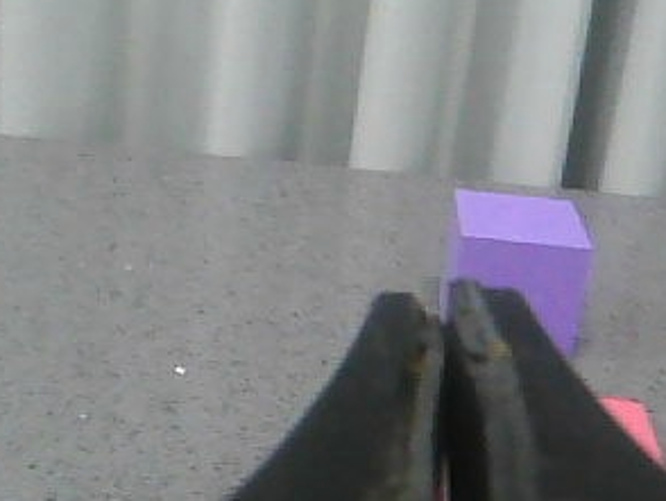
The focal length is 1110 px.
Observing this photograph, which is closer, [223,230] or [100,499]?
[100,499]

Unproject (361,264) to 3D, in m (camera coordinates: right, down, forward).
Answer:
(0.015, 0.007, 0.608)

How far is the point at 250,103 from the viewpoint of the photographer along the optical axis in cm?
74.2

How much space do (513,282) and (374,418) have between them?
42.4cm

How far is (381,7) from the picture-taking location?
709 mm

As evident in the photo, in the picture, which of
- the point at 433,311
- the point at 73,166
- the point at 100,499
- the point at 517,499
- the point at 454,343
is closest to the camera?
the point at 517,499

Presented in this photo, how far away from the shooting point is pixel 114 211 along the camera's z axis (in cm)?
64.4

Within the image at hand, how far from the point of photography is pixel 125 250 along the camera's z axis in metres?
0.60

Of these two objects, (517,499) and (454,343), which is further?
(454,343)

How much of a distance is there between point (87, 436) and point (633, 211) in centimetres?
40.8

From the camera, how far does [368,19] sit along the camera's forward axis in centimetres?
72.7

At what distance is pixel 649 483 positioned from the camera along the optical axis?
80mm

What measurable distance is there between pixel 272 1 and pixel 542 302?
0.31 m

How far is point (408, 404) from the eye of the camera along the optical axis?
9.6 cm

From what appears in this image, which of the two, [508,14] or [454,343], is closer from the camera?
[454,343]

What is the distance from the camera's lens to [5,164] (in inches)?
27.55

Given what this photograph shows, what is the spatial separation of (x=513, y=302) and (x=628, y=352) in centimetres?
44.5

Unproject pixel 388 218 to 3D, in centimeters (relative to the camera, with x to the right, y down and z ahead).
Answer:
(3.3, -1.9, 66.9)

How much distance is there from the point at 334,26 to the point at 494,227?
0.929ft

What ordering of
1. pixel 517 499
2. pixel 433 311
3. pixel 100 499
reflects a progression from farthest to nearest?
pixel 433 311 > pixel 100 499 > pixel 517 499

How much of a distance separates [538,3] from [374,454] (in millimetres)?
664

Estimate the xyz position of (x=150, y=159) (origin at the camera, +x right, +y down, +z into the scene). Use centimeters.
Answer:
(-11.6, -5.9, 72.6)

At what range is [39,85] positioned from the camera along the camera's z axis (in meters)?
0.74
